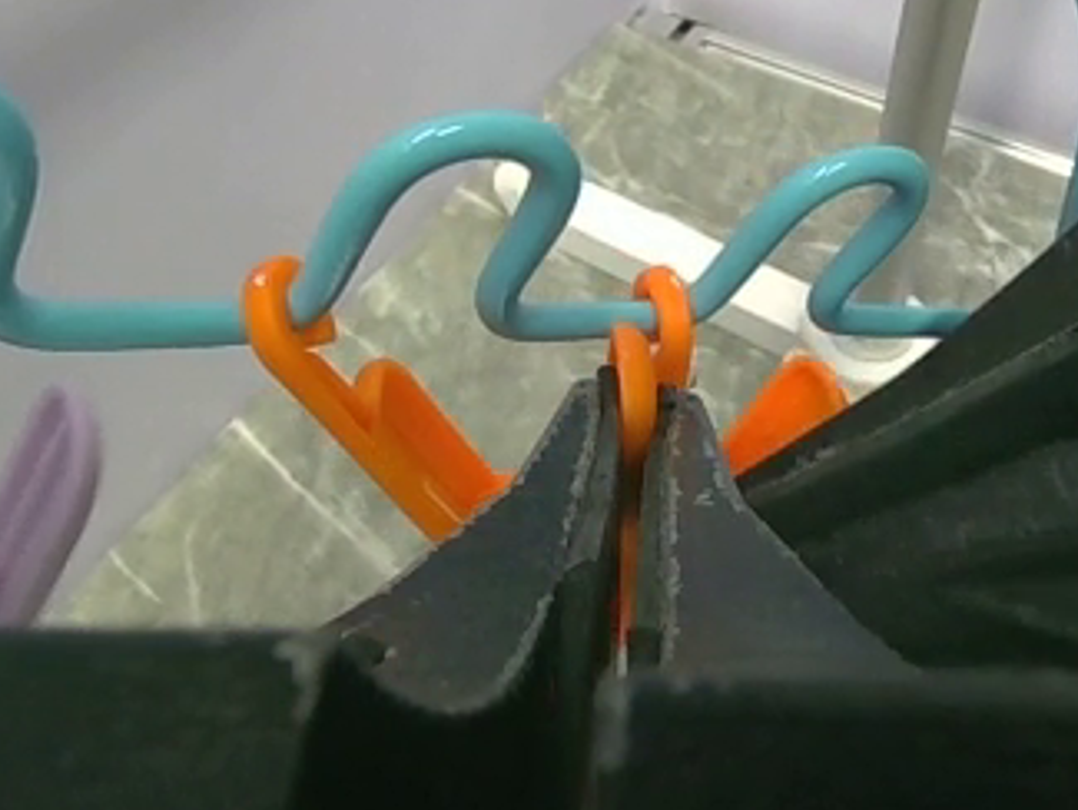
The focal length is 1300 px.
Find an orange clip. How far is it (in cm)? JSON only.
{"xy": [383, 419], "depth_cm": 16.8}
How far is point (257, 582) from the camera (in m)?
0.467
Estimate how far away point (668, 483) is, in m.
0.111
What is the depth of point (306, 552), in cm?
47.6
